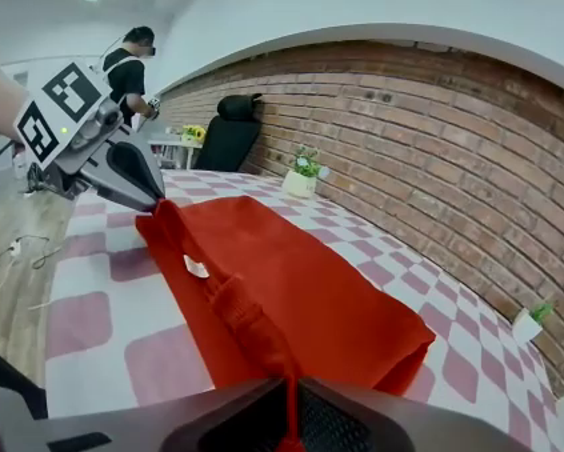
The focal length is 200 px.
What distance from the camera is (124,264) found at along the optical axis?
205mm

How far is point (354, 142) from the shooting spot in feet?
2.477

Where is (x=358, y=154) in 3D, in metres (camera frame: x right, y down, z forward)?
(0.281, -0.282, 0.744)

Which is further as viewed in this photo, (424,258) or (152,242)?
(424,258)

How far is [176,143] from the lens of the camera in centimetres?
157.0

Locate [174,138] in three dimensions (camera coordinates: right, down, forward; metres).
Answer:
(-0.938, -0.808, 1.688)

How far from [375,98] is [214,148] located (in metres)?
0.931

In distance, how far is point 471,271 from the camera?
45.0 centimetres

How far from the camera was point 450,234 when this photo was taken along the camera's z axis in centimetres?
50.7

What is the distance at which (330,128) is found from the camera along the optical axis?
83.4 centimetres

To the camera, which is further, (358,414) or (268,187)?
(268,187)

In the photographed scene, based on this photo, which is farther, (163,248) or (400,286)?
(400,286)

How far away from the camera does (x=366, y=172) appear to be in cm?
72.2

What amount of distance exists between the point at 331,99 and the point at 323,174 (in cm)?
42.2

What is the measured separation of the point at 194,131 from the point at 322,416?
1961mm

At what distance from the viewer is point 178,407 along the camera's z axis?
0.053 meters

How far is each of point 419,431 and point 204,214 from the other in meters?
0.352
